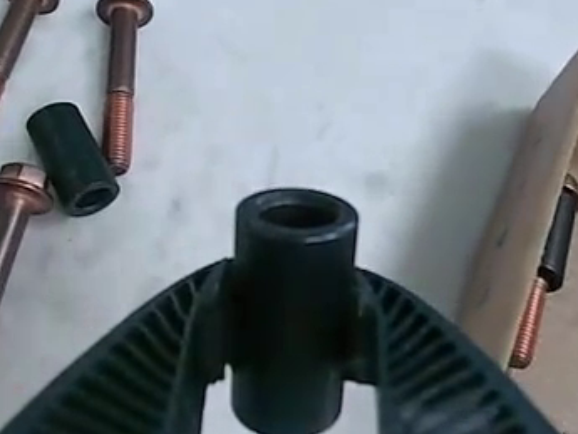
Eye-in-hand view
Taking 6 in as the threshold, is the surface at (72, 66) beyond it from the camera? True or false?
true
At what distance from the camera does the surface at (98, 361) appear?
107 mm
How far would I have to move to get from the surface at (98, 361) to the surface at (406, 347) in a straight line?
43 mm
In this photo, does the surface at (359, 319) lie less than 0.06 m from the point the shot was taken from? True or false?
false
